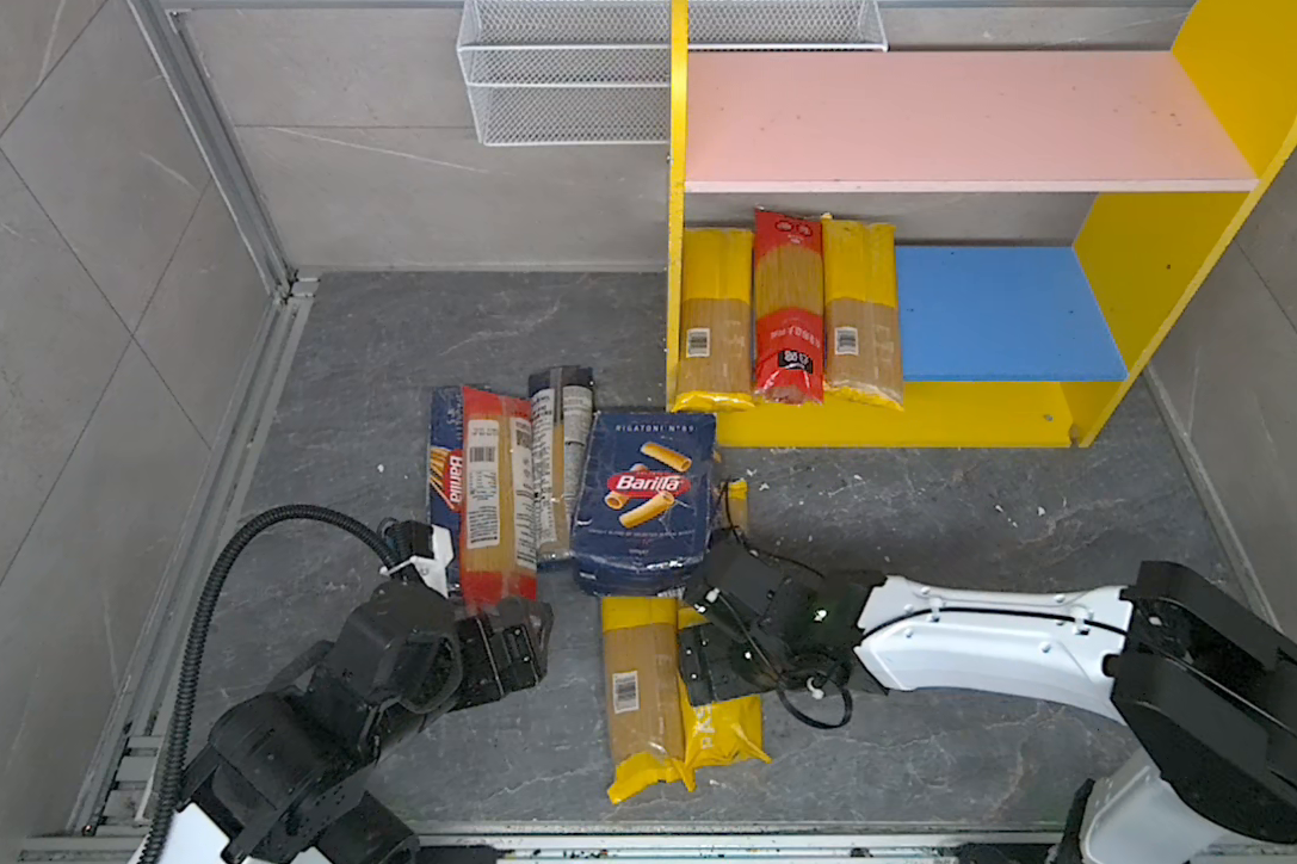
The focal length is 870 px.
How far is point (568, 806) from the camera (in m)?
0.801
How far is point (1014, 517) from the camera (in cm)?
99.1
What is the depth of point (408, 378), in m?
1.115
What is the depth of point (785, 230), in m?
1.033
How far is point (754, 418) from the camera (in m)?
1.051
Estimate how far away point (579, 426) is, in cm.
102.5
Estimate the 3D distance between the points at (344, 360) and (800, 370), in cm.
60.7
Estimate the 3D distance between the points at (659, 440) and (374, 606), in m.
0.461
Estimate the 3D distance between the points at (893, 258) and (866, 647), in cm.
56.9
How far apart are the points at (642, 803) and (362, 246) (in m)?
0.822
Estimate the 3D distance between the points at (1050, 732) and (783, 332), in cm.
46.7
